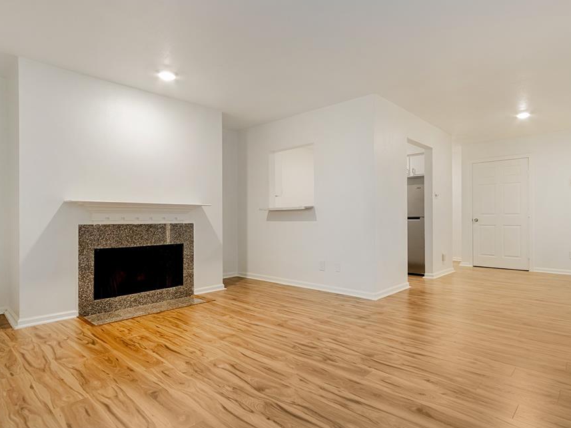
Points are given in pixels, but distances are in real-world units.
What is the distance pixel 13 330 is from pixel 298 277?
322 centimetres

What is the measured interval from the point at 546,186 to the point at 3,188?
26.7ft

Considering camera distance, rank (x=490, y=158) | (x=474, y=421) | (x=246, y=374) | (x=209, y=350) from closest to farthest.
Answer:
(x=474, y=421) < (x=246, y=374) < (x=209, y=350) < (x=490, y=158)

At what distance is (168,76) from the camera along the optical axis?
3.78 meters

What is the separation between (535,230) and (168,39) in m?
6.74

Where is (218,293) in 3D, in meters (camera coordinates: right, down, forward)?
(-0.88, 1.06, 4.74)

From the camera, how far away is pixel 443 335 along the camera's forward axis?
287cm

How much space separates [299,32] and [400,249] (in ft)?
10.2

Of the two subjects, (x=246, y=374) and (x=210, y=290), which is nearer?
(x=246, y=374)

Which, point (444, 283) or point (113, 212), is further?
point (444, 283)

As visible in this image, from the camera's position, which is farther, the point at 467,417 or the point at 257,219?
the point at 257,219

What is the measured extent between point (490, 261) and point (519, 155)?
2124mm

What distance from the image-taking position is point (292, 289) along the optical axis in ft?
16.0

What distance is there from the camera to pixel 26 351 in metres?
2.74

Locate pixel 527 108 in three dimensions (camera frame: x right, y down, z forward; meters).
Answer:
(3.41, -1.48, 4.76)

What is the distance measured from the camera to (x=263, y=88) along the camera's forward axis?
13.6 feet

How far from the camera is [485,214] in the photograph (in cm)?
687

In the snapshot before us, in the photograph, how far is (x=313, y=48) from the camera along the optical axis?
10.3 ft

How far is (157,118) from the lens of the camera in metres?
4.37

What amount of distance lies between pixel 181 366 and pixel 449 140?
5854 millimetres

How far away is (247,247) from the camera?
19.5 feet

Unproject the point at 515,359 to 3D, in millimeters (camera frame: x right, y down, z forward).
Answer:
(1591, 1009, 2358)

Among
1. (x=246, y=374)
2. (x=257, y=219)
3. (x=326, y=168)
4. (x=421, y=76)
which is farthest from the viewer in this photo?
(x=257, y=219)
